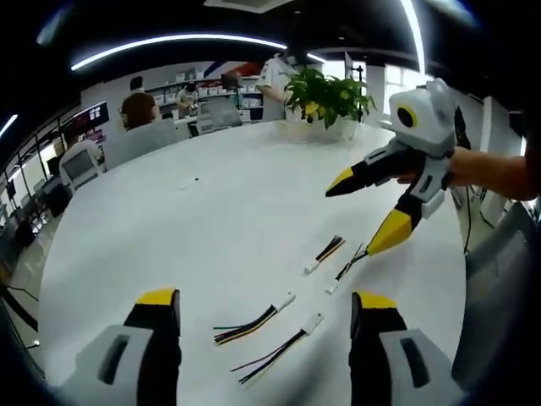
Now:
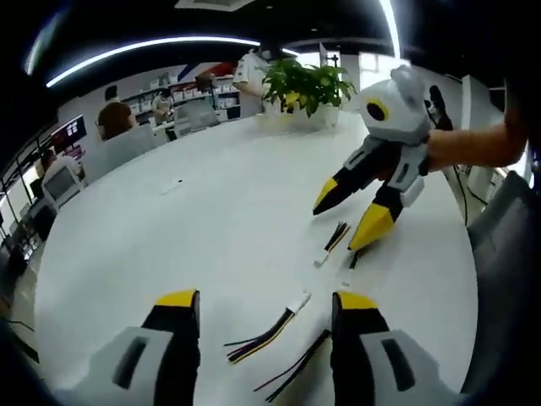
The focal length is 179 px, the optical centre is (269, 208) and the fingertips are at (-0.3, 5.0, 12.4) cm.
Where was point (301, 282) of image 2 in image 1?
[289, 285]
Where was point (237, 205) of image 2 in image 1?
[247, 208]
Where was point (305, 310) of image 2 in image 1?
[288, 310]
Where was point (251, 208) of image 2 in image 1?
[259, 213]
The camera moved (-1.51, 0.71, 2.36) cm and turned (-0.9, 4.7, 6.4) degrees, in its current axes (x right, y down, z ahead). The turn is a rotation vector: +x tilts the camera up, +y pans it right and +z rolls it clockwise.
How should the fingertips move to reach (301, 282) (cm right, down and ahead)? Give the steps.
In image 1: (289, 285)
Lens distortion: small
With the camera's turn undone = (289, 285) rotated by (0.9, -4.7, -6.4) degrees = (282, 279)
Disparity in x = 282 - 301 = -19 px
Pixels from centre = 282 - 269 = 13 px
Depth = (focal length * move right - pixels from centre * move ahead) / disparity = (179 * (-1.51) - 13 * 2.36) / (-19) = (-270.29 - 30.68) / (-19) = -300.97 / (-19) = 15.8 cm
Right of the camera ~ 3.1 cm
Down from the camera ~ 7.1 cm
Offset = (right, down, depth) - fingertips = (3.1, 7.1, 15.8) - (-0.3, 5.0, 12.4) = (3.4, 2.1, 3.4) cm
Between the fingers? no
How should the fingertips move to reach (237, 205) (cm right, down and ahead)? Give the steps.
In image 1: (247, 208)
Lens distortion: small
With the camera's turn undone = (247, 208) rotated by (0.9, -4.7, -6.4) degrees = (232, 208)
Disparity in x = 232 - 237 = -5 px, too small to triangulate
Depth by eye ~ 27.5 cm
Right of the camera = (x - centre x) * depth / focal length = (237 - 269) * 27.5 / 179 = -4.9 cm
Down from the camera = (y - centre y) * depth / focal length = (205 - 208) * 27.5 / 179 = -0.5 cm
Offset = (right, down, depth) - fingertips = (-4.9, -0.5, 27.5) - (-0.3, 5.0, 12.4) = (-4.6, -5.5, 15.1) cm
Between the fingers? no
